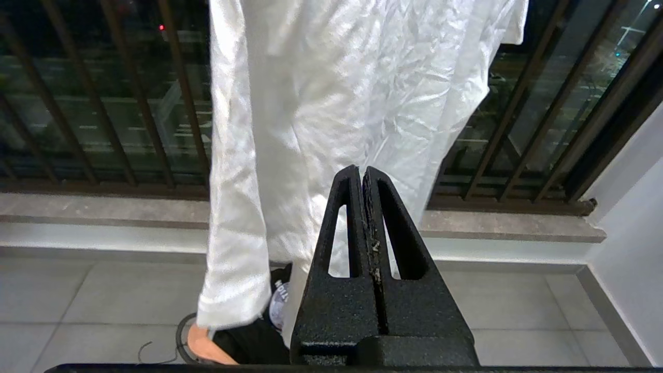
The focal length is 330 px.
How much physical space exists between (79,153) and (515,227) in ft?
4.65

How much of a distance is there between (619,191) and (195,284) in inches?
57.62

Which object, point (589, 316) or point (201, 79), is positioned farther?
point (589, 316)

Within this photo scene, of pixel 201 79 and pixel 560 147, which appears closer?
pixel 201 79

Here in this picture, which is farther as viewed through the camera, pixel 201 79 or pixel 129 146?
pixel 129 146

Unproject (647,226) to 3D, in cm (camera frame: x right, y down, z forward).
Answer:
(100.8, 12.9, 107.8)

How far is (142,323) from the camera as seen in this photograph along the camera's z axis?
1.11 meters

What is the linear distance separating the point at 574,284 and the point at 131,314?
1633mm

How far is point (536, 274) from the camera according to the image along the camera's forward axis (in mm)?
1323

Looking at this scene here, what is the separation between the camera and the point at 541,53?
812 mm

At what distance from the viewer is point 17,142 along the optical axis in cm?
101.1

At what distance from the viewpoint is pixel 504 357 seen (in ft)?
3.63

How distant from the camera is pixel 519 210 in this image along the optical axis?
3.834ft

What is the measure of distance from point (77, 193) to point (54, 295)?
0.38 metres

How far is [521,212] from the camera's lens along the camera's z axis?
117.9 centimetres

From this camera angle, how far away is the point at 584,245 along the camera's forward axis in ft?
4.04

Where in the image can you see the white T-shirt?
(336,104)

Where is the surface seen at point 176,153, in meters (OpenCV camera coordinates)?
(-0.493, -0.105, 1.046)
